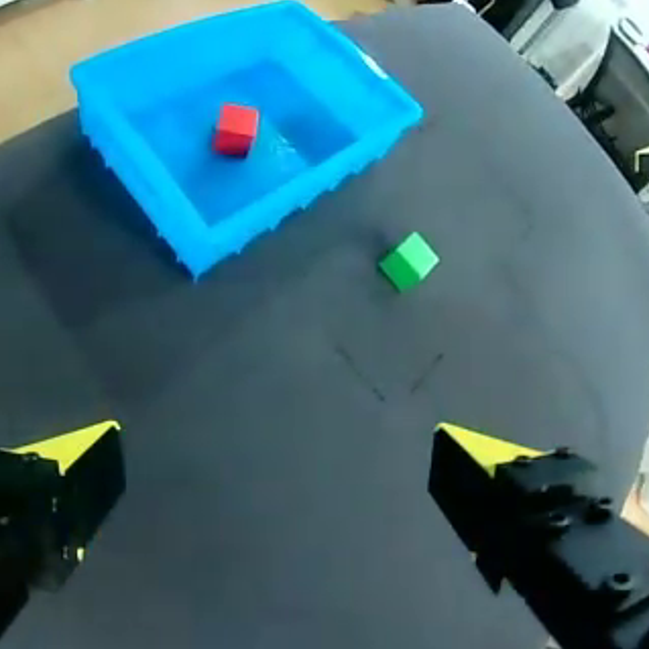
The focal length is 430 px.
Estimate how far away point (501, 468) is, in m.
0.071
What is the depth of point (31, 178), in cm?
28.4
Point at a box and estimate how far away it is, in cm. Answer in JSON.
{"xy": [139, 143], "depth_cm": 23.6}
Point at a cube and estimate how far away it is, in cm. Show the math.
Location: (237, 129)
Edges: (228, 158), (242, 104)
Size in pixels = sqrt((242 - 228)^2 + (158 - 104)^2) = 56 px
Actual size: about 4.3 cm
Depth = focal length * actual size / size in pixels = 430 * 4.3 / 56 = 33.0 cm
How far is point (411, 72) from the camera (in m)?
0.468
